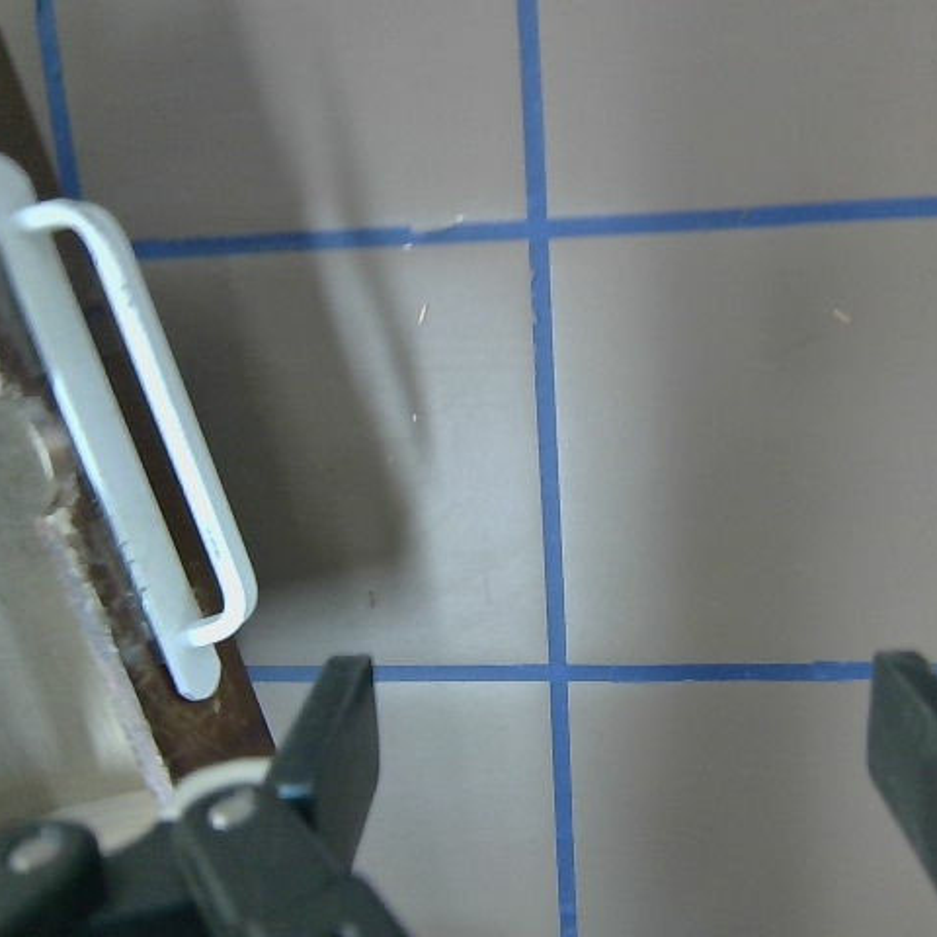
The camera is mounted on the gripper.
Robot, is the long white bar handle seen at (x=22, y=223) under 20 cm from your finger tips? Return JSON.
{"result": false}
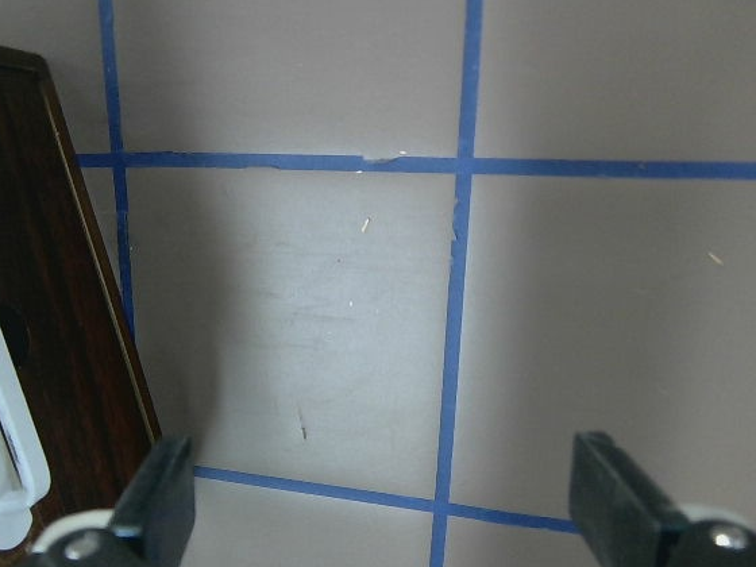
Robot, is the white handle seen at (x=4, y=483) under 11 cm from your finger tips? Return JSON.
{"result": false}
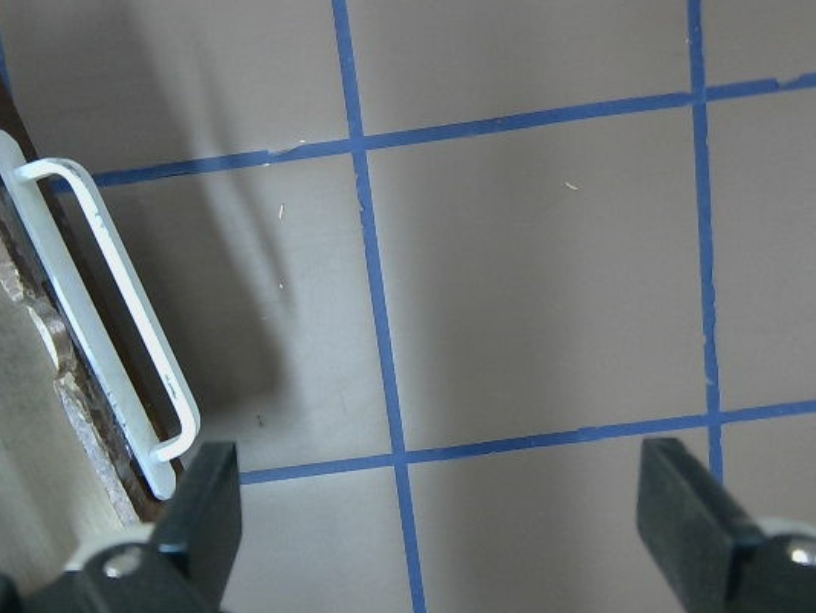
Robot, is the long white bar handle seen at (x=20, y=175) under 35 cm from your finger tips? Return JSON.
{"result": true}
